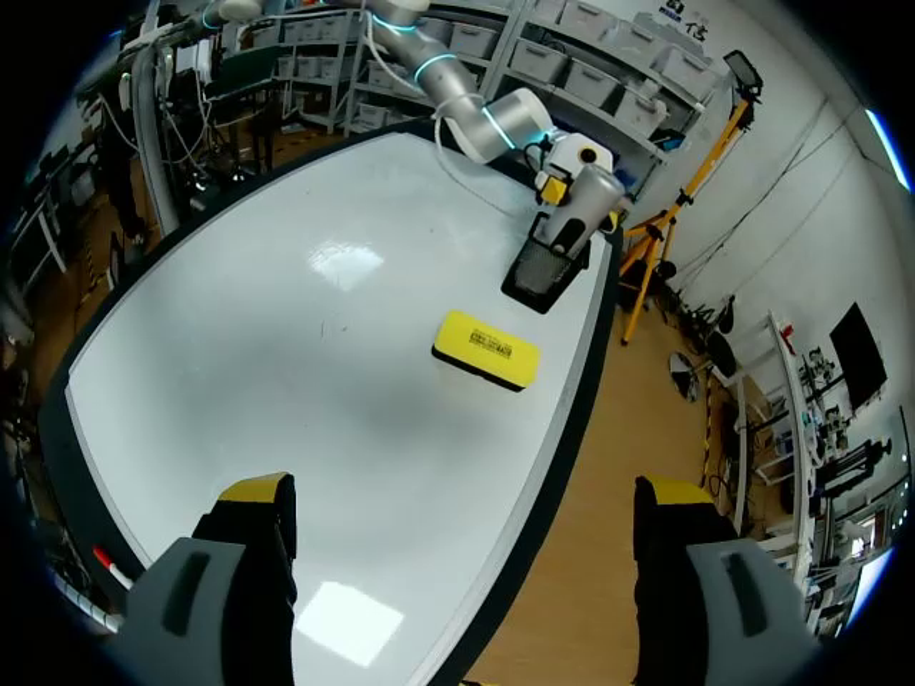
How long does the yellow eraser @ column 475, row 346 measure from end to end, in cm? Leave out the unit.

11.0

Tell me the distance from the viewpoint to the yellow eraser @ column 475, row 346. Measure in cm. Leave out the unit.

30.5

